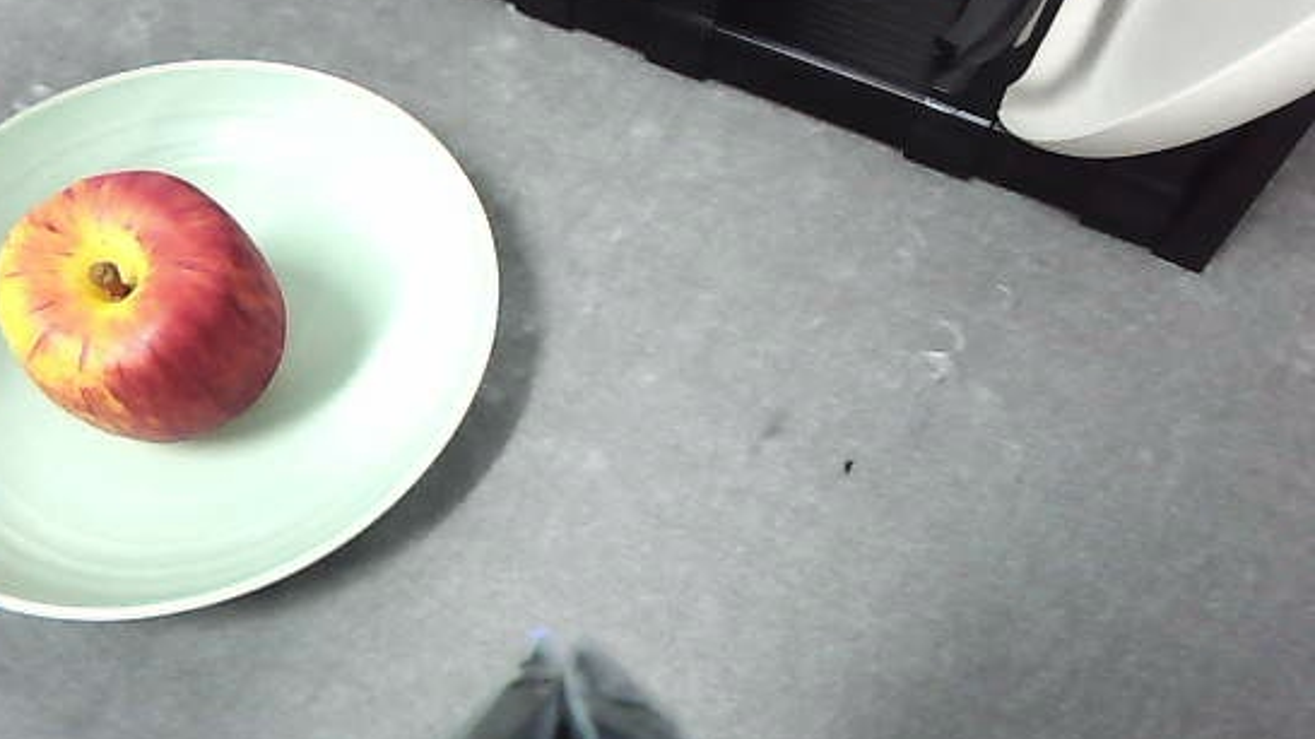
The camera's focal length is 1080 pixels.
Trimming one side off the image so that the apple is cut out, which side goes, the right or left?
left

To hold on to the plate located at x=44, y=513 for as long as possible while panning, which way should the camera go, left or right?
left

